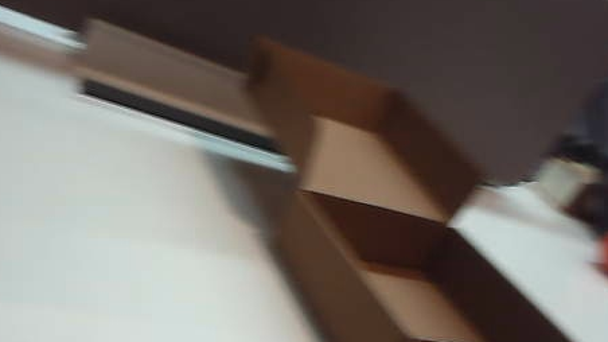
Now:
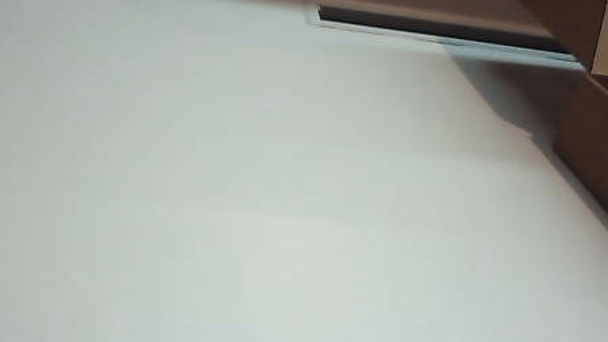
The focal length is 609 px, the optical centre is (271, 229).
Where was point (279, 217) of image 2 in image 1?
[16, 302]
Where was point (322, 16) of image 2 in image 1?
[86, 91]
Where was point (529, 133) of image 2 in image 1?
[256, 230]
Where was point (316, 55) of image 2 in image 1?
[72, 130]
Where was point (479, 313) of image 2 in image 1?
out of view
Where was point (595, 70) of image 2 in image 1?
[309, 187]
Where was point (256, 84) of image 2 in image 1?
[4, 153]
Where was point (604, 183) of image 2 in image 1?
[310, 282]
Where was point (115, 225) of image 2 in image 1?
out of view
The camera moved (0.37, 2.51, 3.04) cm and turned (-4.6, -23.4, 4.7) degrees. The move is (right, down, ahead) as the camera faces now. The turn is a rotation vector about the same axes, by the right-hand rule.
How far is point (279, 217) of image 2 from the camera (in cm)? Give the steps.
Same point in image 1: (16, 302)
Lens distortion: small
Without the rotation = (16, 302) rotated by (4.6, 23.4, -4.7) degrees = (283, 258)
Parallax in y = 258 - 217 = 41 px
Pixels from centre = 258 - 229 = 29 px
Depth = (focal length * move down - pixels from centre * move ahead) / parallax = (609 * 2.51 - 29 * 3.04) / 41 = (1528.59 - 88.16) / 41 = 1440.43 / 41 = 35.1 cm
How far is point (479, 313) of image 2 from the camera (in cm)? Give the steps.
Same point in image 1: out of view, so can't triangulate
Depth by eye ~ 31.5 cm
